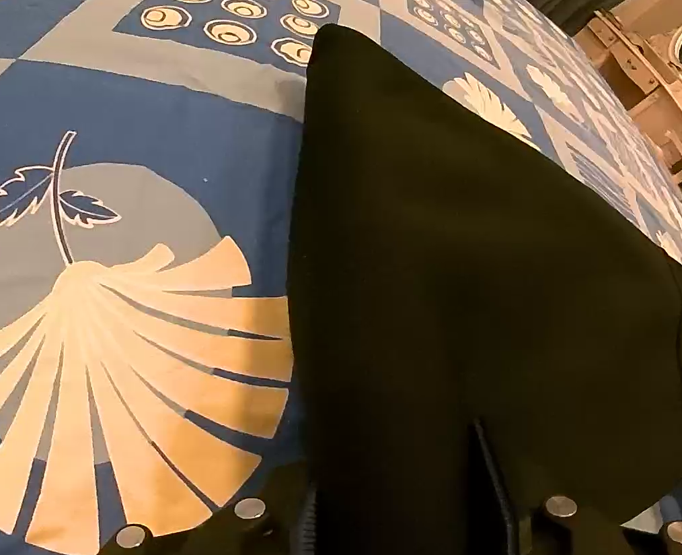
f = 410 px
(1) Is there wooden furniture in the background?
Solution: Yes, at the upper right.
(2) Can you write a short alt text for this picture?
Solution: A dark piece of fabric lies on a blue patterned cover, with gripper jaws at the bottom edge.
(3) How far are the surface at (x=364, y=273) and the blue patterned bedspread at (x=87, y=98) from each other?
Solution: 15.5 cm.
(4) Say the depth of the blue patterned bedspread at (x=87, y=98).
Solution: 15.3 cm.
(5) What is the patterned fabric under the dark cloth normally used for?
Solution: It is normally used to cover a bed.
